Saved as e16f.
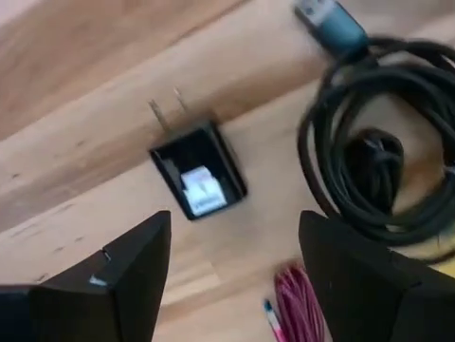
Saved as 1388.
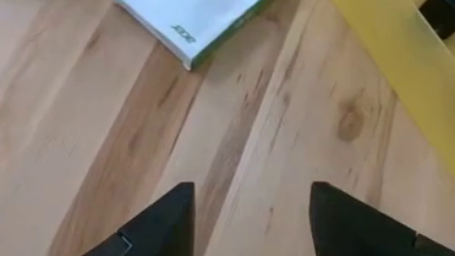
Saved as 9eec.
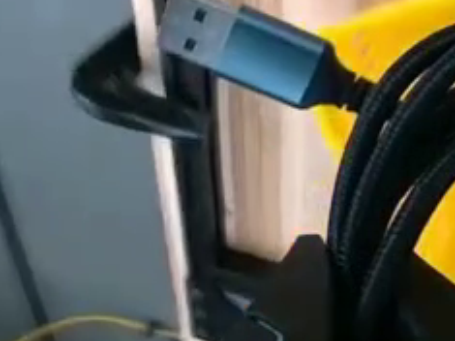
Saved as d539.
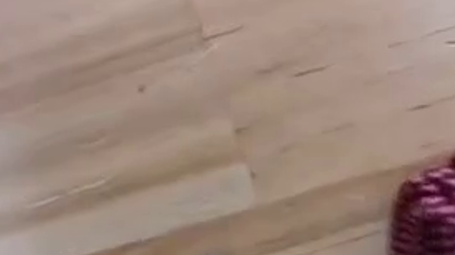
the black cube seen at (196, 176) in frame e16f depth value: 127 mm.
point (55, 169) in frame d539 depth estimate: 108 mm.
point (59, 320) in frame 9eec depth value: 2540 mm.
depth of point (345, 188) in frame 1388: 279 mm.
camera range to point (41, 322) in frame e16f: 36 mm.
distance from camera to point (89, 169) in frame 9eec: 1886 mm.
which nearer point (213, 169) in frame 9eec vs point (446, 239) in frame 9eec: Point (446, 239) in frame 9eec.
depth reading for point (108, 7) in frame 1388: 305 mm.
